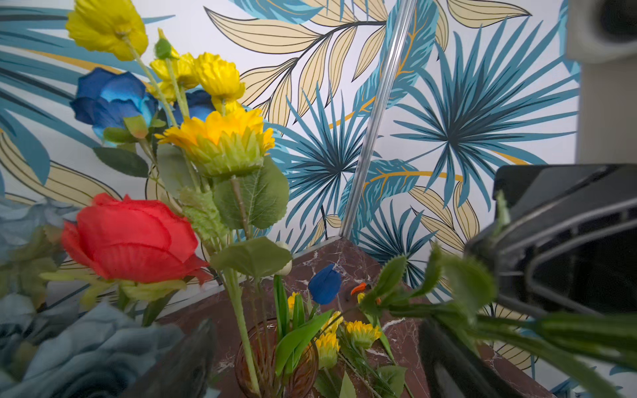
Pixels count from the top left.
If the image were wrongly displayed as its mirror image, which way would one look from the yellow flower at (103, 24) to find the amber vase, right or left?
left

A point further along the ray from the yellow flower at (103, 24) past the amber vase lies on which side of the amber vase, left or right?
right

